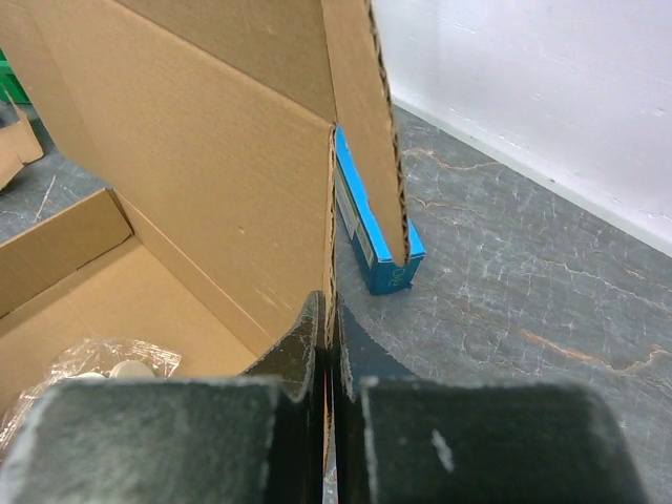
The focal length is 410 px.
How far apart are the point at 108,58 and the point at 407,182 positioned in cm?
31.4

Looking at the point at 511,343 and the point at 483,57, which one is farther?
the point at 483,57

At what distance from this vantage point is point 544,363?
319 millimetres

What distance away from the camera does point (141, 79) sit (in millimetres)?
173

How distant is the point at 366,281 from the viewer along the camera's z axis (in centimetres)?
35.7

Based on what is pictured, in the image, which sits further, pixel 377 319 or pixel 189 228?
pixel 377 319

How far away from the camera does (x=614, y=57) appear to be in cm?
35.5

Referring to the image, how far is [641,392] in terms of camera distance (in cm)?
30.5

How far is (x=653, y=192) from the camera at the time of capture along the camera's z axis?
0.39 meters

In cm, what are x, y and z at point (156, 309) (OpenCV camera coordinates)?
(-15.1, 4.8, 34.7)

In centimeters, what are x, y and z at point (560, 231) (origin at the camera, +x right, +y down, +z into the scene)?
(22.0, -2.1, 39.8)

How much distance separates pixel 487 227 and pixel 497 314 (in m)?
0.10

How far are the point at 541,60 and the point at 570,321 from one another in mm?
255

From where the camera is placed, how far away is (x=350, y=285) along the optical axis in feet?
1.19

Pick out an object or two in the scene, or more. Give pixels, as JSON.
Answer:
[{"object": "box", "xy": [210, 179]}]

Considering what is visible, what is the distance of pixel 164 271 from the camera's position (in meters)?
0.37

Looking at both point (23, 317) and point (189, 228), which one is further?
point (23, 317)

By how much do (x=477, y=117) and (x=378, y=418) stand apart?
518mm
